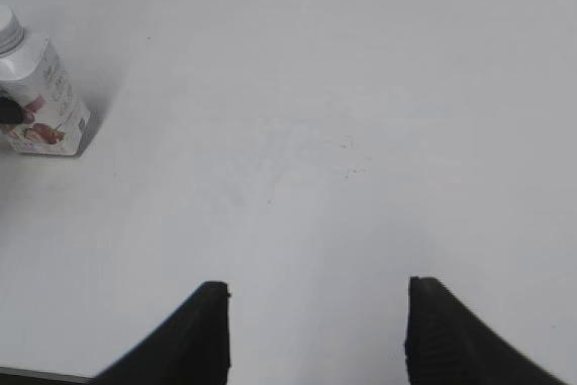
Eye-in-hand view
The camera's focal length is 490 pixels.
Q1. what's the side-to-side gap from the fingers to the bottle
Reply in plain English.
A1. Around 8.2 inches to the left.

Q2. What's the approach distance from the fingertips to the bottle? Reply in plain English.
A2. 11.6 inches forward.

